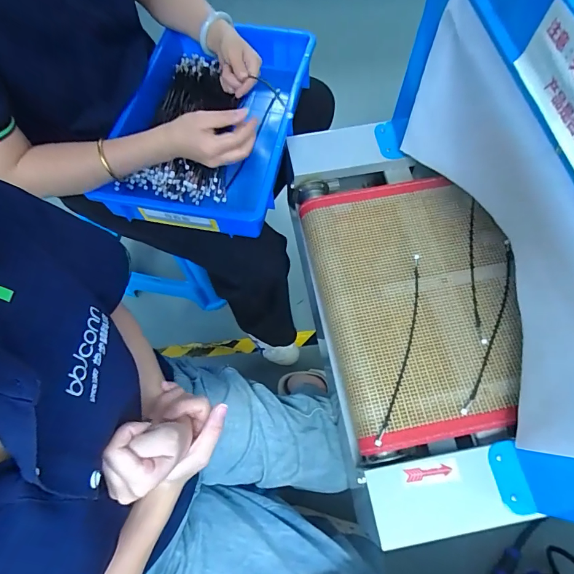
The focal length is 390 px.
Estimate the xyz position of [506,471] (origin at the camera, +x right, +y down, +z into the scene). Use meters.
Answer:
(0.265, 0.222, 0.470)

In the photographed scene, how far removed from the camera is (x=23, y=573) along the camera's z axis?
228 millimetres

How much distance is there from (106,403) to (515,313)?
54.4 cm

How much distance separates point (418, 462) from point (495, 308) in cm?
25.1

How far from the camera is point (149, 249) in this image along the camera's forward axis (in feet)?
3.433

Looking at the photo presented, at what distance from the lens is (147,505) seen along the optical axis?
1.266ft

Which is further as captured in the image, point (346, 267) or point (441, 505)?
point (346, 267)

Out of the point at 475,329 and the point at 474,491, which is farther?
the point at 475,329

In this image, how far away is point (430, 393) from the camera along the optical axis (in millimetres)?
519

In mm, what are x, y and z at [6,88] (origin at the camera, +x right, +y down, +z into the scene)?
(-382, -270, 530)

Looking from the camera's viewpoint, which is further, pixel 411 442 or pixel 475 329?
pixel 475 329

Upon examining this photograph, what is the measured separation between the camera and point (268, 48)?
77.4 centimetres

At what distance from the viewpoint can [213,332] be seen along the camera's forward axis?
115.2 cm

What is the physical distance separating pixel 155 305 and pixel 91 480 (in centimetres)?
91.1

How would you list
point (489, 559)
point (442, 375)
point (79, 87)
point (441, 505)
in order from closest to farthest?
point (441, 505) < point (442, 375) < point (79, 87) < point (489, 559)

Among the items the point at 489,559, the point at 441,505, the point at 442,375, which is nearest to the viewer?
the point at 441,505

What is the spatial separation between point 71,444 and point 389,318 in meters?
0.429

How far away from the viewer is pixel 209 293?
3.718ft

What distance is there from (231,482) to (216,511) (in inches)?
1.96

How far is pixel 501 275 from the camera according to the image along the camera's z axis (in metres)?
0.588

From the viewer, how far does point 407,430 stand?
0.502 m

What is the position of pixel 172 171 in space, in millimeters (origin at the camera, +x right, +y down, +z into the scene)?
(-196, -197, 664)

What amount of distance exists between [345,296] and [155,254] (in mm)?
650
